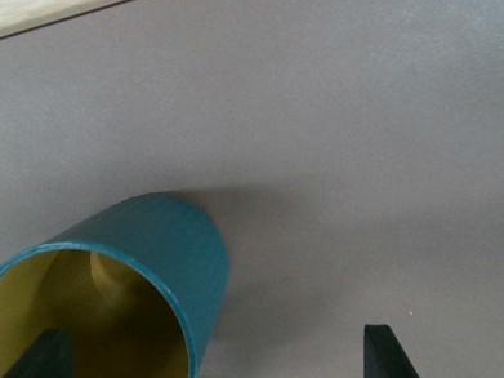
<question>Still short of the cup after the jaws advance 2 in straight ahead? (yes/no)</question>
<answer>yes</answer>
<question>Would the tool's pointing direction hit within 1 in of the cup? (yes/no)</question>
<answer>no</answer>
